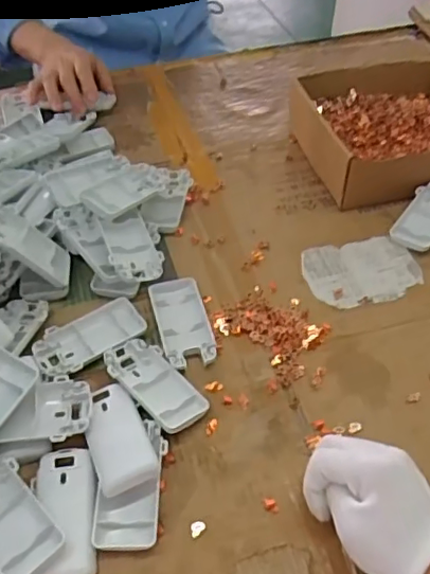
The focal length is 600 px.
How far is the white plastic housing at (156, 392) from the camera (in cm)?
50.5
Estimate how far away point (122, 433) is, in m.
0.462
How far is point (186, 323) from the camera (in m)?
0.546
